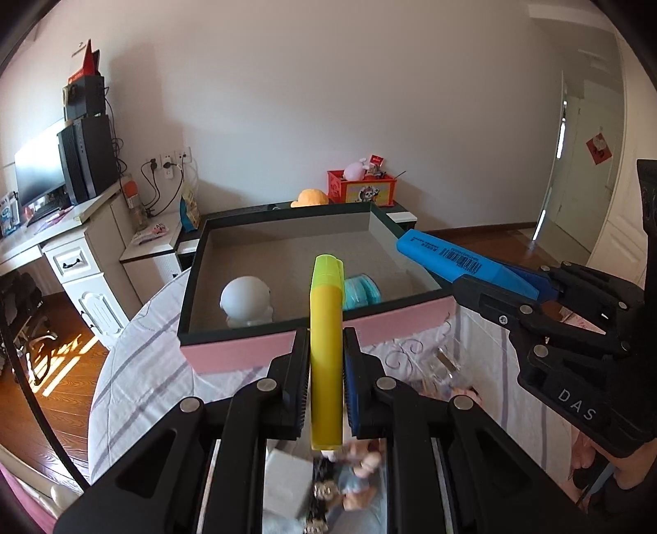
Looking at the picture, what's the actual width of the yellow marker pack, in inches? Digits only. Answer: 0.5
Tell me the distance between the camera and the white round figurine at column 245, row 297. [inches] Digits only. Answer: 8.7
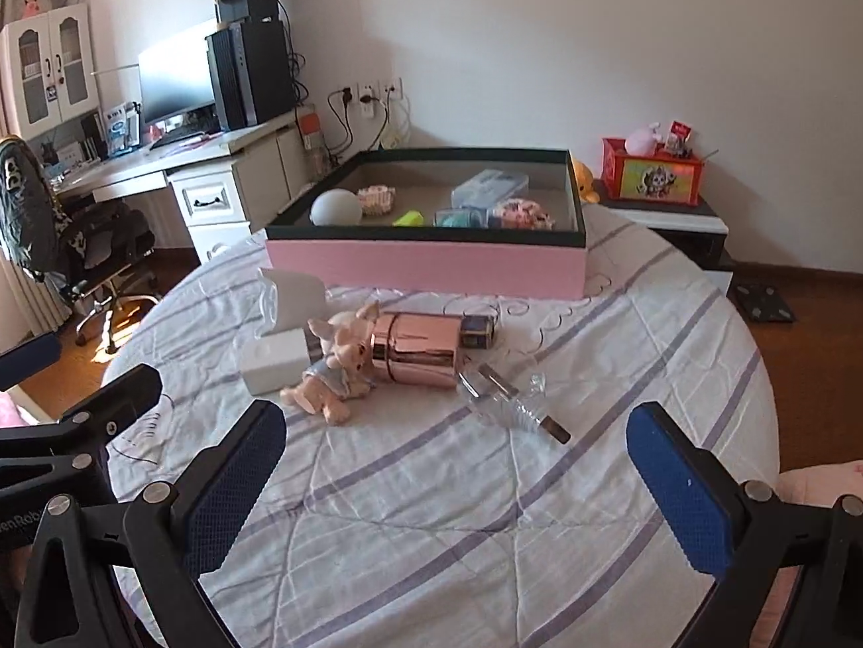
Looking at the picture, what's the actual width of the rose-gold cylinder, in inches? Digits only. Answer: 2.1
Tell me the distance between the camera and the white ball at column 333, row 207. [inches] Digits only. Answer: 13.9
